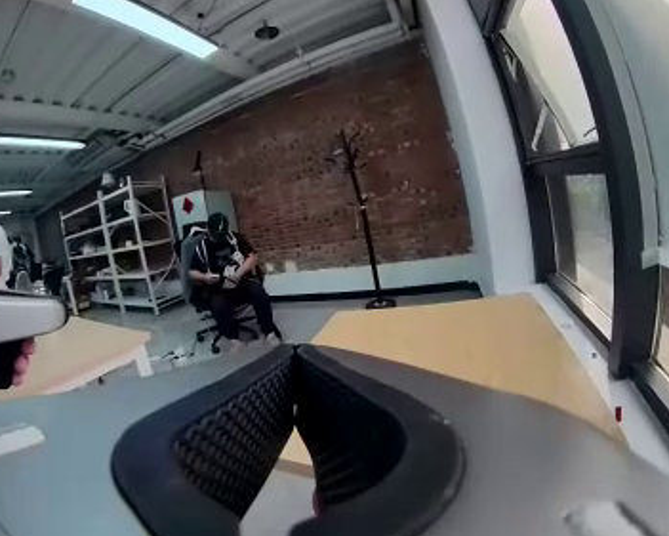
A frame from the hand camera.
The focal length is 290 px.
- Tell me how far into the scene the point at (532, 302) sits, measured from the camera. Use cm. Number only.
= 71.8
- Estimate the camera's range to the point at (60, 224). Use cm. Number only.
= 450.8
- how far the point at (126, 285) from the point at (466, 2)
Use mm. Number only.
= 5945
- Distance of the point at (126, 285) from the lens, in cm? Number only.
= 449.9
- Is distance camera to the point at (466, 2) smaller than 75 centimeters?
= No
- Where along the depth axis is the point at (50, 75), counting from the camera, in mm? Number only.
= 1607
